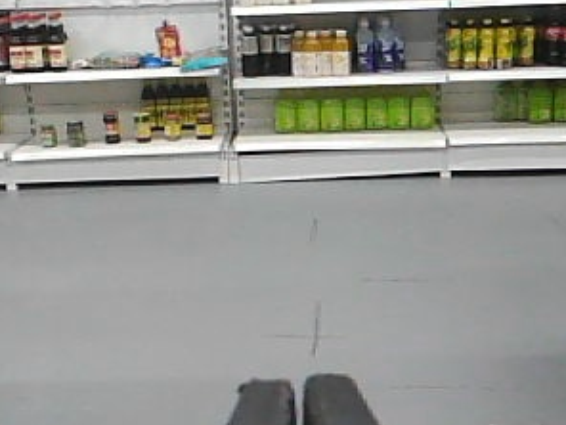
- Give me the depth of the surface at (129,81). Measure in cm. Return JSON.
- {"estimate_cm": 428.7}
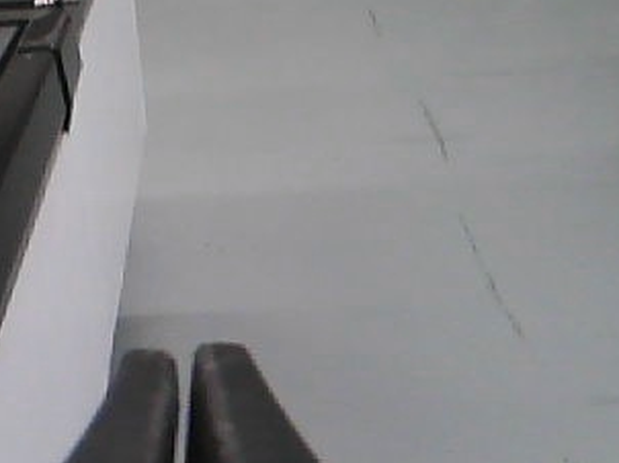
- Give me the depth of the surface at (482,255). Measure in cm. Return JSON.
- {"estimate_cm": 211.4}
